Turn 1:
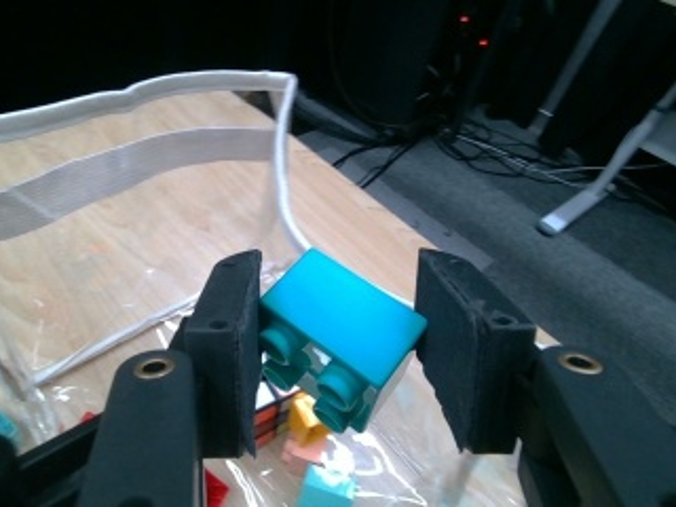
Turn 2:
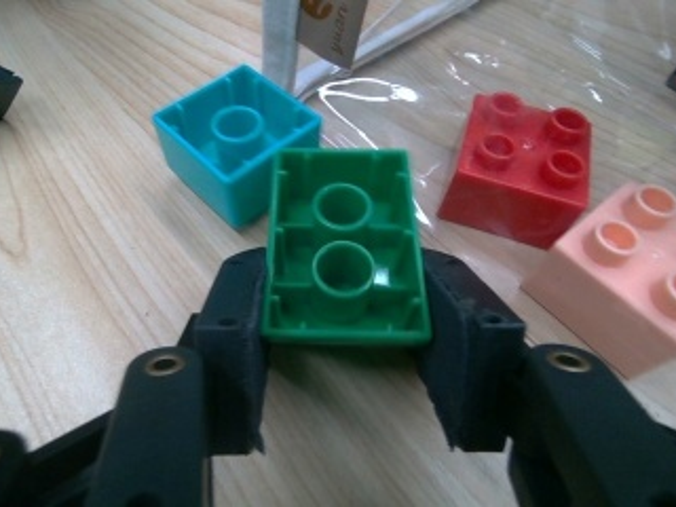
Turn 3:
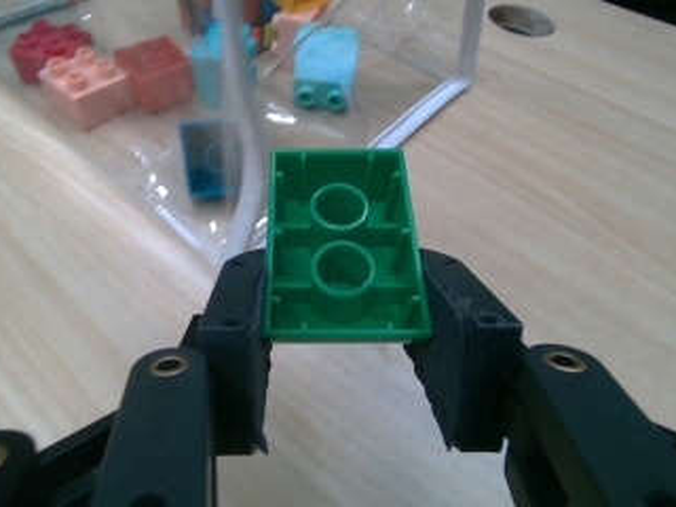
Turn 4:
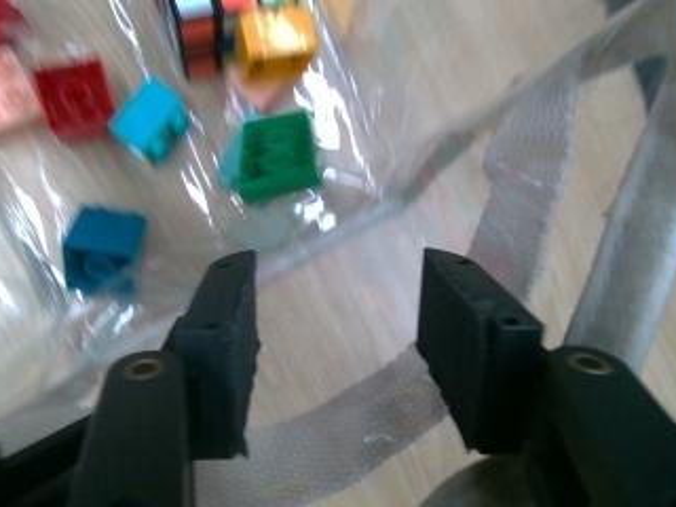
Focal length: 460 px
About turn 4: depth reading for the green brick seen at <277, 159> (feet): 0.7
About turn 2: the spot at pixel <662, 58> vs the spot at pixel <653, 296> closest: spot at pixel <653, 296>
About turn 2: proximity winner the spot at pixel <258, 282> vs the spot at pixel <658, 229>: spot at pixel <258, 282>
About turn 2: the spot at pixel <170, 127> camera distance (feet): 0.3
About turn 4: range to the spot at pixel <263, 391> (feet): 0.8
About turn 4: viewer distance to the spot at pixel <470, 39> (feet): 1.0
